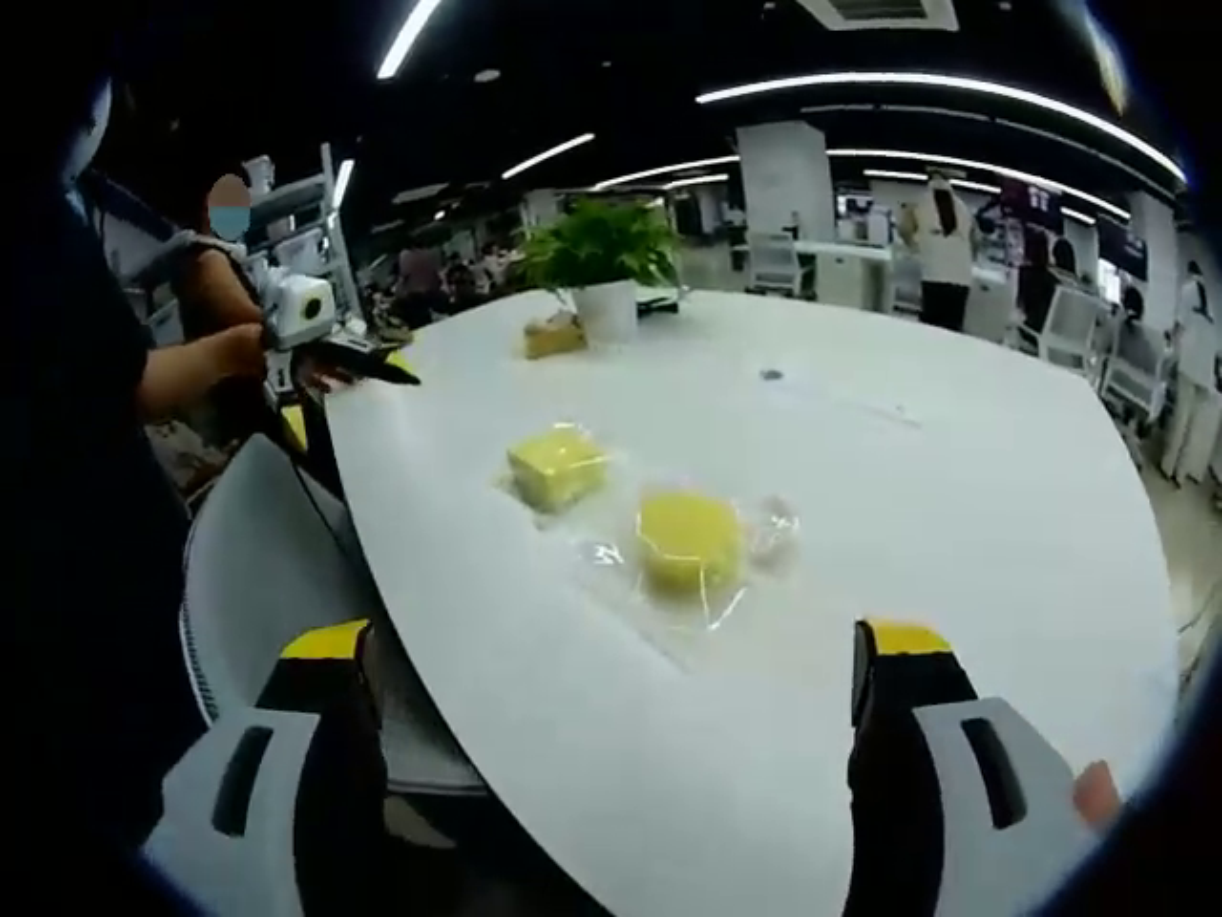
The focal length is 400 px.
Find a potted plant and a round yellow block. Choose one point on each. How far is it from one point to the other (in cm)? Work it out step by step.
Potted plant: at (608, 247), depth ≈ 76.1 cm
Round yellow block: at (690, 533), depth ≈ 28.2 cm
Offset in the image plane ≈ 48.7 cm
Depth offset = 76.1 - 28.2 = 47.9 cm
Straight-line distance = √(offset in the image plane² + depth offset²) = √(48.7² + 47.9²) = 68.3 cm
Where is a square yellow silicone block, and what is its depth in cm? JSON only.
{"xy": [558, 467], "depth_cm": 38.0}
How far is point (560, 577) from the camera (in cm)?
31.2
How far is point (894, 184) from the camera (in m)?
3.58
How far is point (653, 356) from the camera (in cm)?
74.1
